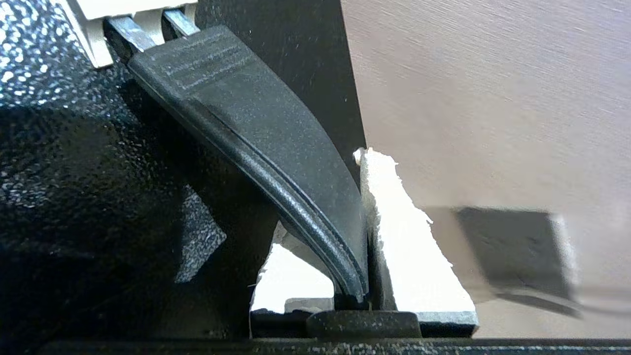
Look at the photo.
Point (x=510, y=293) — depth? Reply in plain English.
Answer: Roughly 0.390 m.
If I drew a straight line from point (x=486, y=229) to point (x=510, y=293), how long would it be? Reply in plain English.
Answer: Somewhere around 0.117 m.
Where along the depth axis is point (x=486, y=229), counting from the camera? Reply in plain English.
Answer: Close to 0.340 m.
